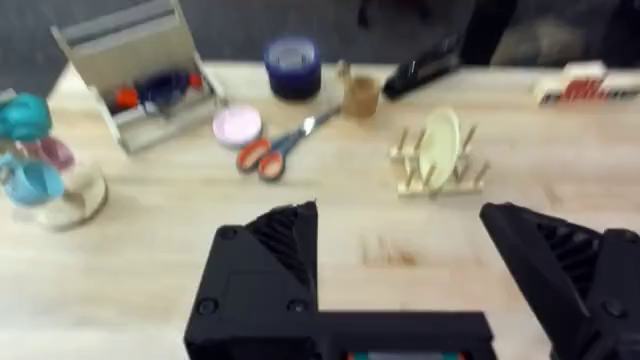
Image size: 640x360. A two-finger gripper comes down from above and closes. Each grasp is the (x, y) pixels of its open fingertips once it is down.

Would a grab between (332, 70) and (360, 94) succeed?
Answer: Yes

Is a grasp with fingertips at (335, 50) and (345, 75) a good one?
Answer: No

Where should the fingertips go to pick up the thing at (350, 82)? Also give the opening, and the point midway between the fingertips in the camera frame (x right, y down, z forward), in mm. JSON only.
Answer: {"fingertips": [[332, 82], [382, 76]], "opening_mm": 83, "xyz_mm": [64, -166, 580]}

